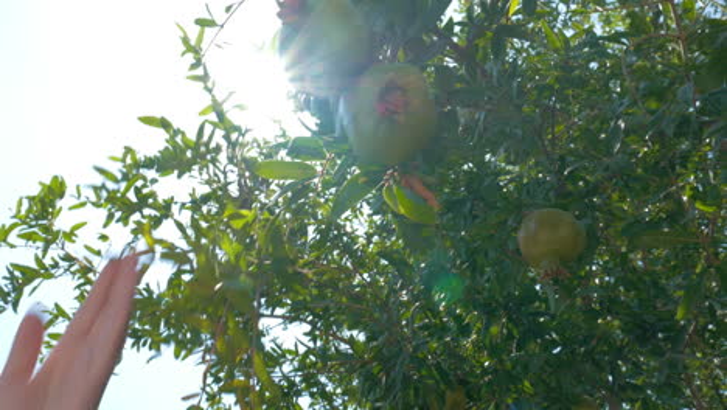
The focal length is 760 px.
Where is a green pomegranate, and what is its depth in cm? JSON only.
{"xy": [389, 114], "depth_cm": 61.0}
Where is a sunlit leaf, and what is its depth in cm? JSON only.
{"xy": [285, 170], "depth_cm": 67.7}
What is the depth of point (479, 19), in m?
0.74
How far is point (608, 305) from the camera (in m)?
1.01
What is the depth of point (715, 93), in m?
0.71
